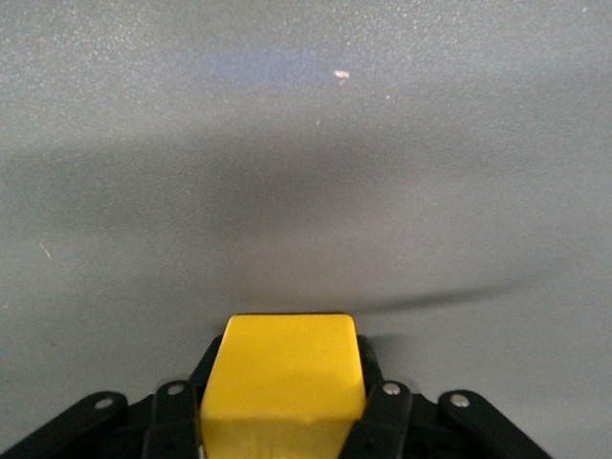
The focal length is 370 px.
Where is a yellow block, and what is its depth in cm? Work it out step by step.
Position in the image: (285, 392)
Endpoints: (207, 386), (363, 386)
Apparent span = 363 - 207 = 156 px
True span ≈ 4.8 cm
Distance from the camera = focal length * true span / apparent span = 370 * 4.8 / 156 = 11.4 cm
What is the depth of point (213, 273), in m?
0.14
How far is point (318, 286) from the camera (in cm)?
14.3
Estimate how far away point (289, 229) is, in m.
0.14
